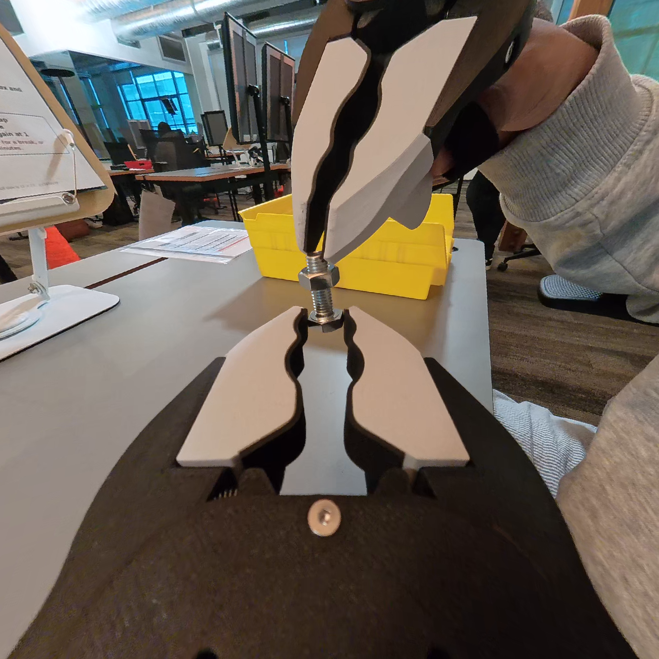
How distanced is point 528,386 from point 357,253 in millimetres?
1210

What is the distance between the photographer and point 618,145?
0.594 feet

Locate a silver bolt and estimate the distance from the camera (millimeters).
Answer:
(321, 299), 126 millimeters

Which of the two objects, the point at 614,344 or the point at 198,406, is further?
the point at 614,344

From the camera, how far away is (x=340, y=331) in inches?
12.70

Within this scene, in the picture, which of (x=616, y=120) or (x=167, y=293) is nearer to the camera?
(x=616, y=120)

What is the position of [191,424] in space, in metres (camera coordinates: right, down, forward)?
(-0.036, 0.025, 0.072)

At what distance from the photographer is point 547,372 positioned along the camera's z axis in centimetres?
125.2

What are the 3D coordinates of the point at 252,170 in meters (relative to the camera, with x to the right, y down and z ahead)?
(-0.654, -1.347, 2.337)

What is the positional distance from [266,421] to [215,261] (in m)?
0.532

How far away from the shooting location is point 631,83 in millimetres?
171

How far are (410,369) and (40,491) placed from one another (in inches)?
9.95

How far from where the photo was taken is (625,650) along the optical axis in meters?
0.040

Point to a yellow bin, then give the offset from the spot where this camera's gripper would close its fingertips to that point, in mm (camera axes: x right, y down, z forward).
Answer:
[374,281], offset (64, -56, 237)

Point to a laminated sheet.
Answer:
(192, 242)

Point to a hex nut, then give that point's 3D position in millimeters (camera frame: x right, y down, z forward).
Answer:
(318,277), at (-5, -23, 121)

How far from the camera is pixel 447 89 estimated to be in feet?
0.300

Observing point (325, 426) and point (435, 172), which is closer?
point (435, 172)

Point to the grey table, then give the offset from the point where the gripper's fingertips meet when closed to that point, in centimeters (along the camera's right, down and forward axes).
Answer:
(142,356), offset (-19.8, 3.9, 15.1)

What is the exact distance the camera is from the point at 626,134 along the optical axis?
0.175 m

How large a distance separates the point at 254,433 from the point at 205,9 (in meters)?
7.272

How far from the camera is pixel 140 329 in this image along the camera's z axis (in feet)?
1.124
